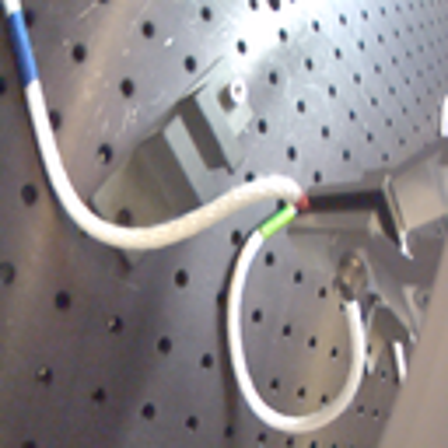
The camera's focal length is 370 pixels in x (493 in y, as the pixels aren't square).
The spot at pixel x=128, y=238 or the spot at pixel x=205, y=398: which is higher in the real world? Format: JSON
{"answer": "spot at pixel x=128, y=238"}

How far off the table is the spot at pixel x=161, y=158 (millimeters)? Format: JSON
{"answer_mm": 17}

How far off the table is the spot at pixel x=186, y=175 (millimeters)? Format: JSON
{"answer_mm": 28}

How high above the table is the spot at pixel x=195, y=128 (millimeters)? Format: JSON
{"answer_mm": 18}

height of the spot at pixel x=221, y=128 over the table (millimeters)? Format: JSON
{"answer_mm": 28}

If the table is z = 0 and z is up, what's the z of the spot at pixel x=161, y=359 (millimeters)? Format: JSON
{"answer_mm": 0}

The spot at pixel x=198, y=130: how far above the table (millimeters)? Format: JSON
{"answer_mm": 20}

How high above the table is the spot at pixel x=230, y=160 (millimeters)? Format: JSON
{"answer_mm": 28}

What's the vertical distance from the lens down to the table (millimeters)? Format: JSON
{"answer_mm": 148}

